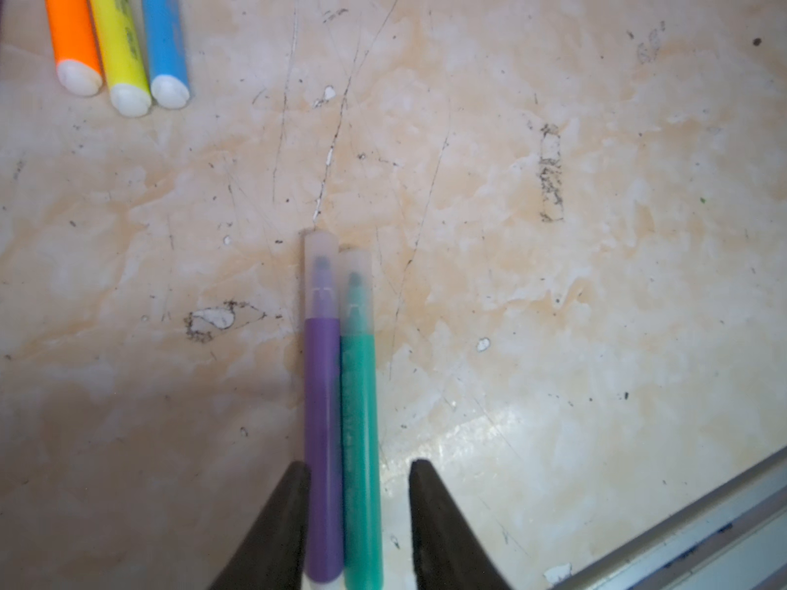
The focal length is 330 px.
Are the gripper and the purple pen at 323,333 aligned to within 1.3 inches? Yes.
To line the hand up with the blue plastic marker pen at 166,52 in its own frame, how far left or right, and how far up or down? You'd move 3.3 inches left and 4.3 inches up.
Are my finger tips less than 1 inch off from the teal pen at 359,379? No.
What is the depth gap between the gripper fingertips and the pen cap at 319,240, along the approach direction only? The pen cap at 319,240 is 3.3 inches ahead.
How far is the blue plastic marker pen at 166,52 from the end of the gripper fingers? It's 6.9 inches.
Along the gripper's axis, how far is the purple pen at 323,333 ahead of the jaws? I'd say 2.2 inches.
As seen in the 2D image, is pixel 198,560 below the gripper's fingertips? Yes.
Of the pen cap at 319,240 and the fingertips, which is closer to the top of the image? The pen cap at 319,240 is closer to the top edge than the fingertips.
